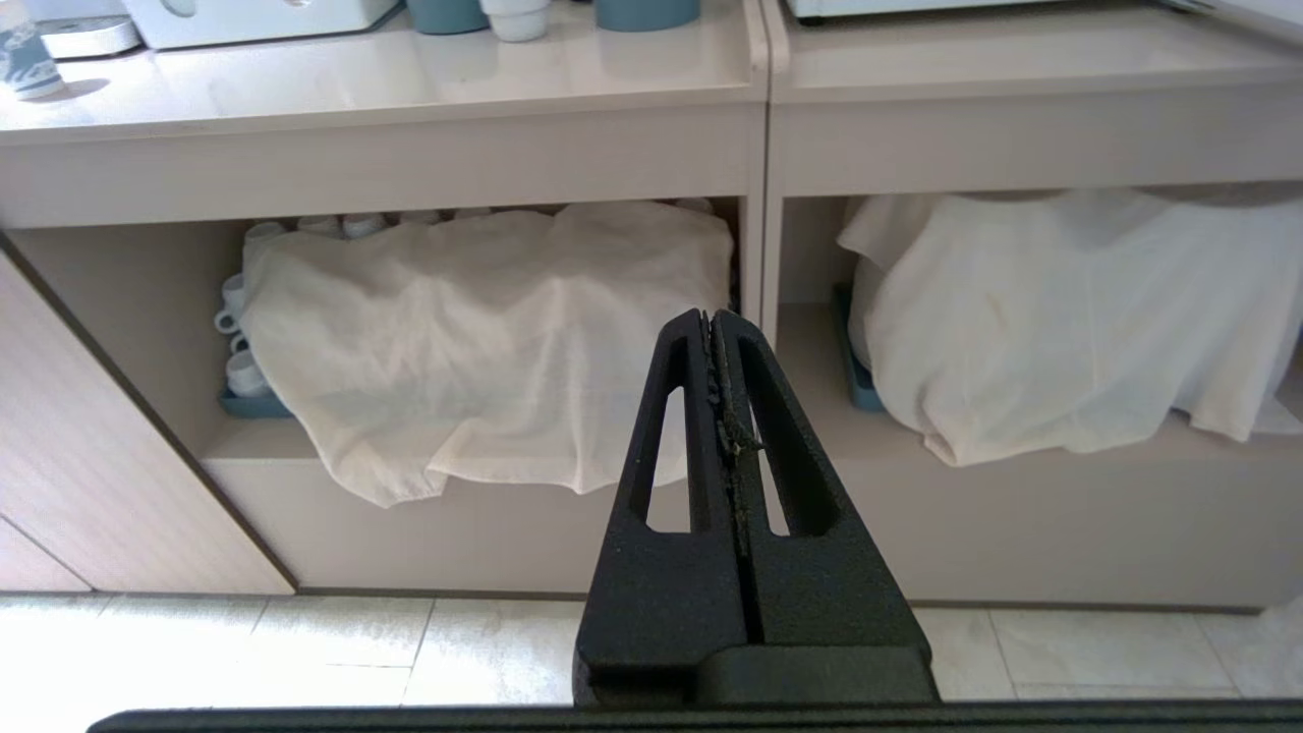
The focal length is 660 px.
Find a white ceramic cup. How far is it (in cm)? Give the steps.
Position in the image: (232, 288)
Edges: (224, 334), (236, 275)
Apparent size = √((236 − 224)² + (334 − 275)²) = 60 px
Actual size ≈ 9.5 cm
Depth = focal length × actual size / apparent size = 660 × 9.5 / 60 = 104.5 cm
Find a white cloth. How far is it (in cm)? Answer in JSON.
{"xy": [454, 334], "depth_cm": 88.2}
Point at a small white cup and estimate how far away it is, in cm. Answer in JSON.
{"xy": [246, 383], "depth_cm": 98.9}
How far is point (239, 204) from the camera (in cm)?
66.6
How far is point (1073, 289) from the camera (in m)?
0.78
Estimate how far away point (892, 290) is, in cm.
79.9
